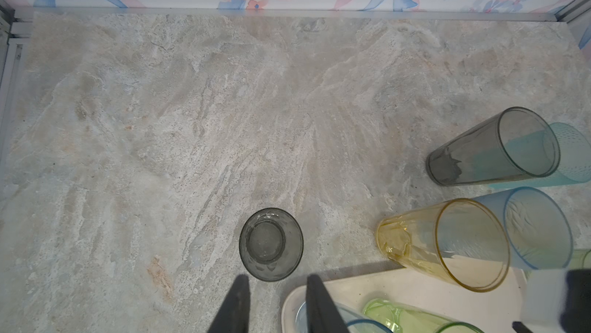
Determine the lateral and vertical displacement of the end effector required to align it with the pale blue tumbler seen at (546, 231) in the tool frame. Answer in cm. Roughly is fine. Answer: right: 31, then down: 12
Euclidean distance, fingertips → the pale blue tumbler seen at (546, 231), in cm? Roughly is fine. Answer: 37
